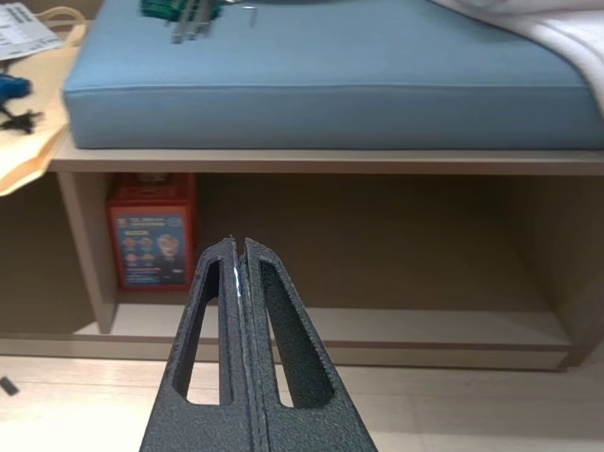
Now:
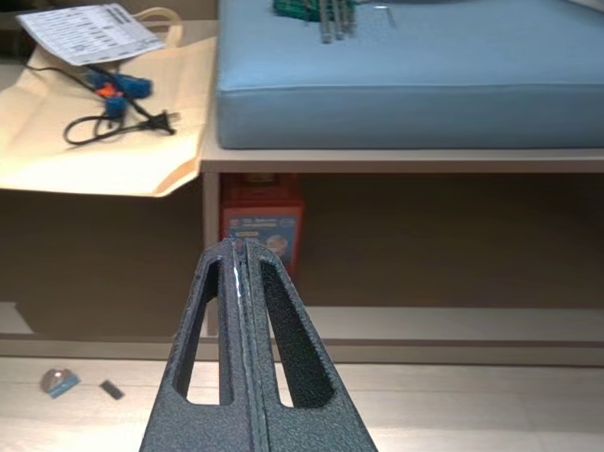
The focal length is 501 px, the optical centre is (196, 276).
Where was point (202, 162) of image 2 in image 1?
[52, 161]
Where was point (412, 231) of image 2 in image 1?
[323, 231]
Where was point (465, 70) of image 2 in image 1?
[305, 71]
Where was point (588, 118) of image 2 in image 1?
[431, 119]
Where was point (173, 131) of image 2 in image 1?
[30, 131]
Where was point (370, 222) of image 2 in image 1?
[284, 223]
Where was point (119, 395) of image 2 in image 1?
[14, 391]
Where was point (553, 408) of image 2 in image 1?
[443, 410]
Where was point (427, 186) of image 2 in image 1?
[347, 187]
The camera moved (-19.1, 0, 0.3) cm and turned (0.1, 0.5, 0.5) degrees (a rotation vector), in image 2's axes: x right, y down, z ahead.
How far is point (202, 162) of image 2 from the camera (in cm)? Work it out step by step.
In image 1: (52, 161)
Lens distortion: small
Without the rotation = (52, 161) rotated by (-0.1, -0.5, -0.5) degrees = (46, 163)
Disparity in x = 46 - 202 = -156 px
Pixels from centre = 46 - 196 = -150 px
Depth = (focal length * move right - pixels from centre * move ahead) / disparity = (501 * (-19.1) - (-150) * 0.3) / (-156) = (-9569.1 - (-45)) / (-156) = -9524.1 / (-156) = 61.1 cm
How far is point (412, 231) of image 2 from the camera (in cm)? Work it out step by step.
In image 1: (323, 231)
Lens distortion: small
Without the rotation = (323, 231) rotated by (-0.1, -0.5, -0.5) degrees = (318, 231)
Disparity in x = 318 - 412 = -94 px
Pixels from centre = 318 - 196 = 122 px
Depth = (focal length * move right - pixels from centre * move ahead) / disparity = (501 * (-19.1) - 122 * 0.3) / (-94) = (-9569.1 - 36.6) / (-94) = -9605.7 / (-94) = 102.2 cm
